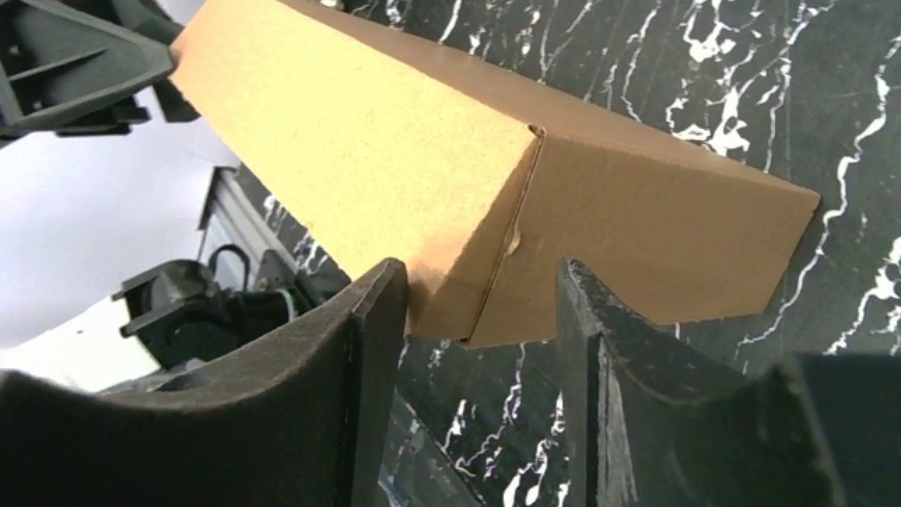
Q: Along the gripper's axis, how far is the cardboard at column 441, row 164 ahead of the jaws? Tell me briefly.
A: Roughly 31 mm ahead of the tips.
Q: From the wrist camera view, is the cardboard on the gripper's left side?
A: Yes.
